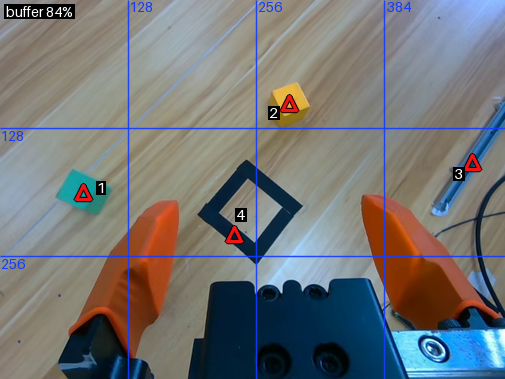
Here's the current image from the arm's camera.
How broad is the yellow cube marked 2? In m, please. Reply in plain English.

0.053 m, roughly.

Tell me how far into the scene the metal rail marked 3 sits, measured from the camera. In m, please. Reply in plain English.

0.443 m or so.

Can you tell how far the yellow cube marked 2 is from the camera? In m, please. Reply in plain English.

0.419 m or so.

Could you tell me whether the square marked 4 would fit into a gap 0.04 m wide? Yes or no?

No

